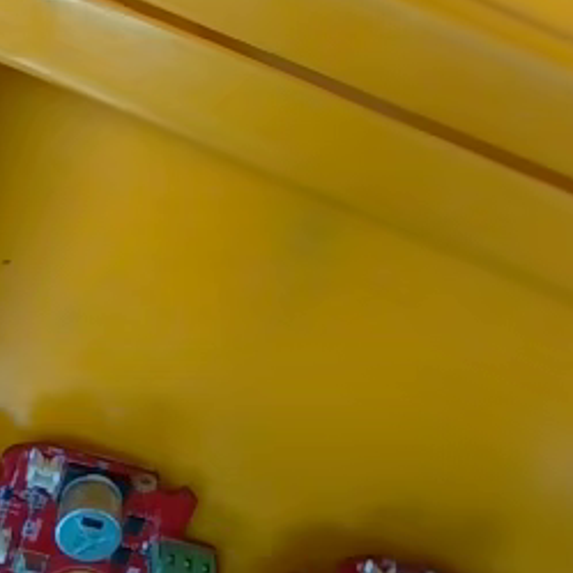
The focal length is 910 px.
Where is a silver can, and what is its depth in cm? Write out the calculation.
Location: (90, 502)
Edges: (88, 475), (88, 562)
Apparent span = 562 - 475 = 87 px
Physical span ≈ 2.1 cm
Depth = focal length * physical span / apparent span = 910 * 2.1 / 87 = 22.0 cm
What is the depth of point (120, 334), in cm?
22.5
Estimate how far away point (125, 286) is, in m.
0.220
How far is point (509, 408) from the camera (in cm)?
22.6
